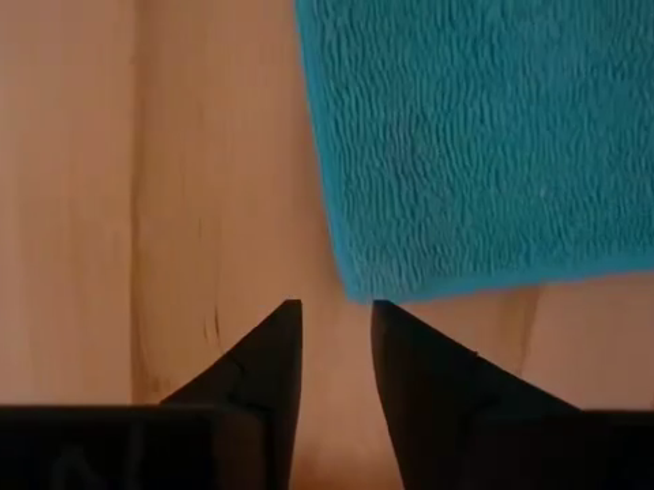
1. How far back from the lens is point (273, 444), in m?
I'd say 0.059 m.
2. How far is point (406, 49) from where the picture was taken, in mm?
134 mm, roughly.
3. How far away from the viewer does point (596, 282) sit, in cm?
Around 14.7 cm.
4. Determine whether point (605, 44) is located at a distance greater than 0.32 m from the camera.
no
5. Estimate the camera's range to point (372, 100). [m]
The depth is 0.137 m.
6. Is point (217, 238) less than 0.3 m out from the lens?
yes
